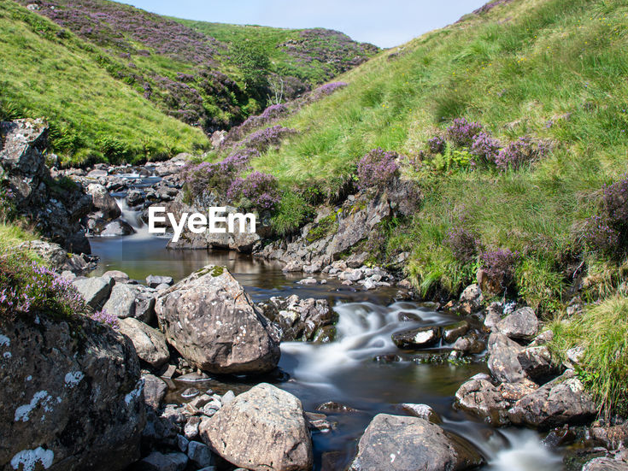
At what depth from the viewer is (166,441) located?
6.18m

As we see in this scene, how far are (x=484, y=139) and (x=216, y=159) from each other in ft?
50.1

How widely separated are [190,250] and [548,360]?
13.1 meters

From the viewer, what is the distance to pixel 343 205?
51.5 ft

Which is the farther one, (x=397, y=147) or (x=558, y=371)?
(x=397, y=147)

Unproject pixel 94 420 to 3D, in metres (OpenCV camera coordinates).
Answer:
(-2.16, 1.82, 4.97)

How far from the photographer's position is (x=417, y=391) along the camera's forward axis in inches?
320

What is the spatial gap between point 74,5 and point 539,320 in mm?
81935

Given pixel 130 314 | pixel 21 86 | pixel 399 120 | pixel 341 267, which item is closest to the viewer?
pixel 130 314

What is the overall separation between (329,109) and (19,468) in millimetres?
20742

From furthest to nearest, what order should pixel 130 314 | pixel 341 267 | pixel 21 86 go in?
pixel 21 86, pixel 341 267, pixel 130 314

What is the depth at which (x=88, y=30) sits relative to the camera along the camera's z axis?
60.8 metres

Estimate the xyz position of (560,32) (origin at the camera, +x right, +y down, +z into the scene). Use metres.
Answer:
(8.54, -7.08, 18.16)

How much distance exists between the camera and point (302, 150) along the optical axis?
19242 millimetres

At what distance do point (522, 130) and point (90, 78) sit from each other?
41070mm

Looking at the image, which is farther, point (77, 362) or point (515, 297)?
point (515, 297)

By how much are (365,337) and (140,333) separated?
4313 mm

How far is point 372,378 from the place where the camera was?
8.64m

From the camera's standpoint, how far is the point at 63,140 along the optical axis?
107 ft

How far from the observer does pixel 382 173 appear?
573 inches

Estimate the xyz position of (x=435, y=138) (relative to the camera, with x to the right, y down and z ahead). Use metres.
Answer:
(3.47, -2.80, 14.90)

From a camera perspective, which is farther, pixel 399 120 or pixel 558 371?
pixel 399 120

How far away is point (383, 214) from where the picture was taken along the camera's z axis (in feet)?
46.8
